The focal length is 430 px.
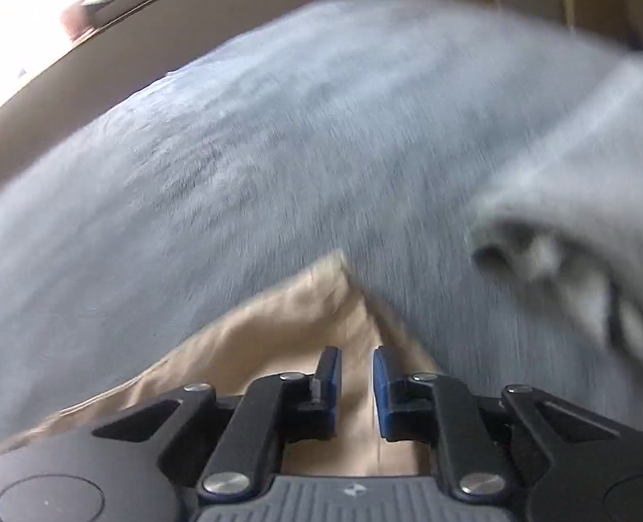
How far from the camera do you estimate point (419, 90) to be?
38.1 centimetres

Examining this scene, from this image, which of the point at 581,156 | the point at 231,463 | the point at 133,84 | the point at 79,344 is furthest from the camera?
the point at 133,84

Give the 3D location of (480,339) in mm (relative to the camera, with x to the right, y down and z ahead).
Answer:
(77, 39, 200)

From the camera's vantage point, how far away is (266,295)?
0.824ft

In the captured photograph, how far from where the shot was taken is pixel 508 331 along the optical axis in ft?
0.647

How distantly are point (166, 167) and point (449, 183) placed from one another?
30.2 cm

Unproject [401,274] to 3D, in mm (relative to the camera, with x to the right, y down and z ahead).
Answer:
(45, 7, 238)

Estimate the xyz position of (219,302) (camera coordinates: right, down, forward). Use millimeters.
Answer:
(-63, 25, 261)

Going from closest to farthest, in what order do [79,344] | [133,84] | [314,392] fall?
[314,392] < [79,344] < [133,84]

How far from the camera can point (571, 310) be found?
184mm

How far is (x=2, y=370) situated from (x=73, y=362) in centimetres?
11.9

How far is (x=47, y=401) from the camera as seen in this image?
257mm

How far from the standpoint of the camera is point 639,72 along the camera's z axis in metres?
0.239

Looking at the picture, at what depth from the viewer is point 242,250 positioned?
0.951 feet

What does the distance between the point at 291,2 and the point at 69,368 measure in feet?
5.314

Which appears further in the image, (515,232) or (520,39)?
(520,39)

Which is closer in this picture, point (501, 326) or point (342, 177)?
point (501, 326)

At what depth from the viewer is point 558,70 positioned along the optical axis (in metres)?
0.348

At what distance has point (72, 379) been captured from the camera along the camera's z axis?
0.860ft

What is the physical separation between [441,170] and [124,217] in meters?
0.299

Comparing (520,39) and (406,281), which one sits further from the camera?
(520,39)

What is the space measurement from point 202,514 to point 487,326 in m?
0.181

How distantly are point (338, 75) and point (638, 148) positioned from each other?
1.130 ft
